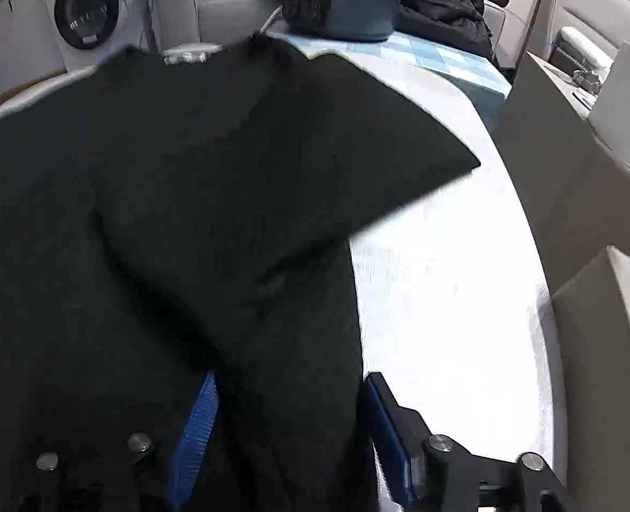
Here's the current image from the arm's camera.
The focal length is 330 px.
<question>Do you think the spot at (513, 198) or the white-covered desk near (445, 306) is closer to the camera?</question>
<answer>The white-covered desk near (445, 306) is closer.</answer>
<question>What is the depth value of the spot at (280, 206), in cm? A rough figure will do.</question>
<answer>The camera is 15 cm from the spot at (280, 206).</answer>
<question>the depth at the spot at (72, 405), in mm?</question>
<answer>Roughly 100 mm from the viewpoint.</answer>
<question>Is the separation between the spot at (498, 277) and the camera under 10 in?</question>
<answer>Yes.</answer>
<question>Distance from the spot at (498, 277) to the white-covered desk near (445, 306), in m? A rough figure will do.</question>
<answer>Straight line: 0.04 m.</answer>
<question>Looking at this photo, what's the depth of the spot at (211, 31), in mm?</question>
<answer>I'd say 1098 mm.</answer>
